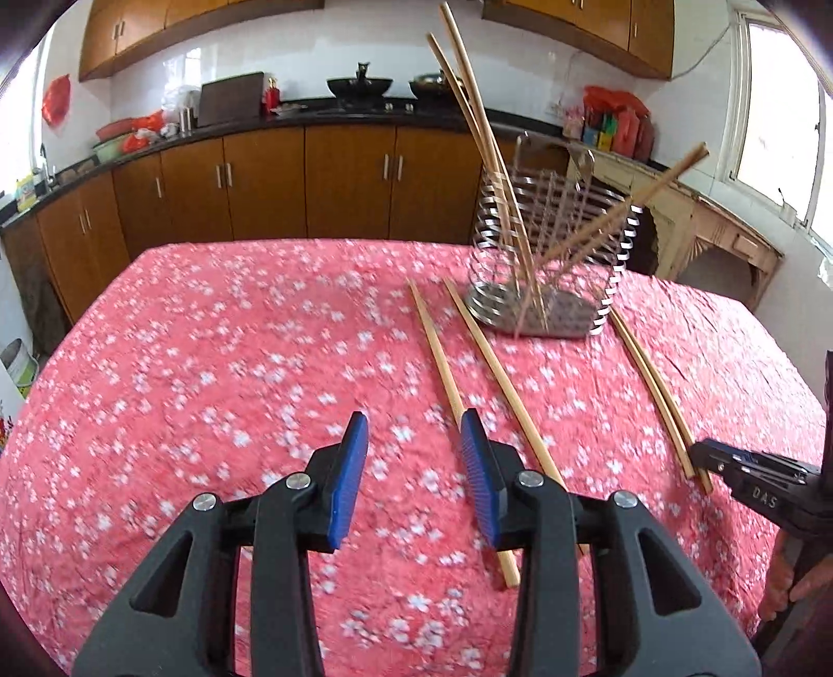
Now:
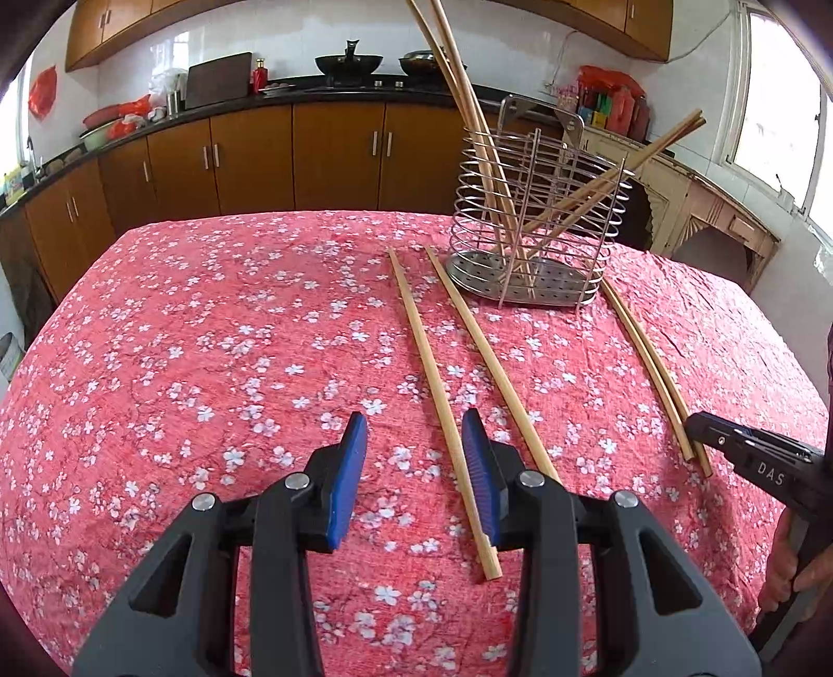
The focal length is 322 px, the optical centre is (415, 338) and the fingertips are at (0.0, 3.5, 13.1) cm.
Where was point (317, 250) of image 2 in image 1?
[341, 281]
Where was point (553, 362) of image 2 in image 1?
[564, 390]
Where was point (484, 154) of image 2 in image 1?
[503, 196]
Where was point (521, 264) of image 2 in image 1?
[535, 297]
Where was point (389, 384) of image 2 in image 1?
[417, 413]
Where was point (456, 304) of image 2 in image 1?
[475, 336]
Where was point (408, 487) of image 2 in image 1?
[437, 506]
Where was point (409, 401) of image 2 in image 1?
[436, 429]
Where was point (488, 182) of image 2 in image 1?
[505, 221]
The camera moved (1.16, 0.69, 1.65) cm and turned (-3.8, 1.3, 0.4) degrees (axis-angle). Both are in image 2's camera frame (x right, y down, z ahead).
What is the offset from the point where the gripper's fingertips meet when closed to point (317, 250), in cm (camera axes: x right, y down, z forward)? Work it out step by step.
In image 1: (341, 281)
Lens distortion: too large to triangulate
Depth by eye ≈ 28.2 cm
Right of the camera ≈ -9.1 cm
Down from the camera ≈ -8.2 cm
Offset = (right, down, depth) − fingertips = (-9.1, -8.2, 28.2) − (0.0, 3.5, 13.1) = (-9.1, -11.7, 15.1) cm
Between the fingers? no
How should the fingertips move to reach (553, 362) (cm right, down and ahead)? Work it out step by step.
In image 1: (564, 390)
Lens distortion: small
Without the rotation = (564, 390) rotated by (3.8, -1.3, -0.4) degrees = (554, 367)
Parallax in y = 367 − 362 = 5 px, too small to triangulate
Depth by eye ≈ 21.0 cm
Right of the camera ≈ 9.6 cm
Down from the camera ≈ 1.6 cm
Offset = (right, down, depth) − fingertips = (9.6, 1.6, 21.0) − (0.0, 3.5, 13.1) = (9.6, -1.9, 7.9) cm
Between the fingers? no
